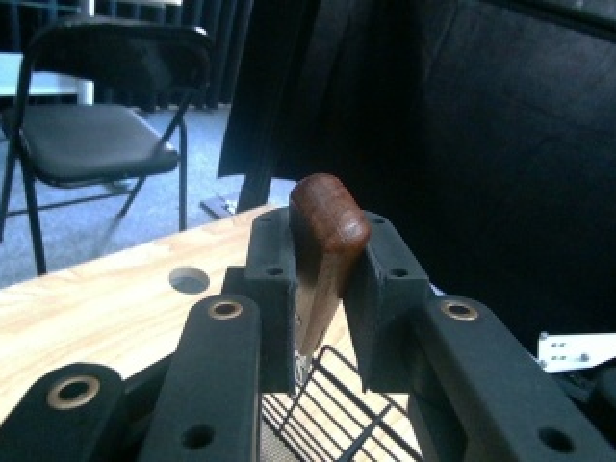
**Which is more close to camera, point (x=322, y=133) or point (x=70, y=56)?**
point (x=70, y=56)

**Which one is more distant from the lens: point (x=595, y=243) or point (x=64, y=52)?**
point (x=595, y=243)

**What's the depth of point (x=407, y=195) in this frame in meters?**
1.376

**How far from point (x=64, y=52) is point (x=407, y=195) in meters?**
1.019

